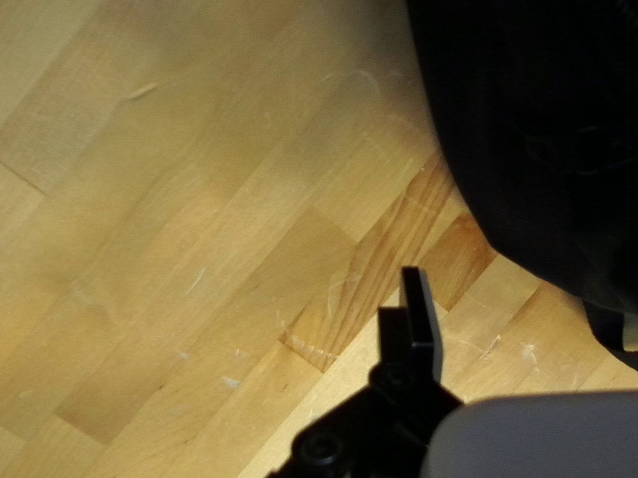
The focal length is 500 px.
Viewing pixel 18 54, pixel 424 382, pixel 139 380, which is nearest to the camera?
pixel 424 382

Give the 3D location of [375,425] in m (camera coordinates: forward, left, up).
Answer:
(0.100, -0.012, -0.038)

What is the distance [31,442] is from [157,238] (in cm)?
10.6

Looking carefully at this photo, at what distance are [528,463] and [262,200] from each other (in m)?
0.17

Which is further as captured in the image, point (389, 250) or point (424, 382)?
point (389, 250)

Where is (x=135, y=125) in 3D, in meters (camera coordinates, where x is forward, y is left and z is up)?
(0.208, 0.073, 0.045)

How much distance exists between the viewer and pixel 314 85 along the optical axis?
21.2cm

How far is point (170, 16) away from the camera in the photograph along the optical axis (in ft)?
0.67

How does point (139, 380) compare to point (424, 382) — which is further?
point (139, 380)

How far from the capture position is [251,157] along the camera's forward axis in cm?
21.4

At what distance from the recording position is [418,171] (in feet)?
0.72

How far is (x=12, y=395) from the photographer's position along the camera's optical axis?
0.722 ft

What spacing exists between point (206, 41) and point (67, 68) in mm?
54

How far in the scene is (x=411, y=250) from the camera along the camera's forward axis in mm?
226

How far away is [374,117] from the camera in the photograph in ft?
0.71

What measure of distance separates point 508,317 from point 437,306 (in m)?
0.04

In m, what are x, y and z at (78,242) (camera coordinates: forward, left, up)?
(0.213, 0.098, -0.002)

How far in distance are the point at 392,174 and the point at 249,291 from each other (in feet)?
0.27

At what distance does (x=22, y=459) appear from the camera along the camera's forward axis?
225mm

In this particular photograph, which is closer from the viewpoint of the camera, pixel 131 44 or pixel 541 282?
pixel 131 44

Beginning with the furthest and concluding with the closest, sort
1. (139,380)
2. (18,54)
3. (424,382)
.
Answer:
(139,380), (18,54), (424,382)

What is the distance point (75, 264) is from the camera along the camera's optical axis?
0.703ft
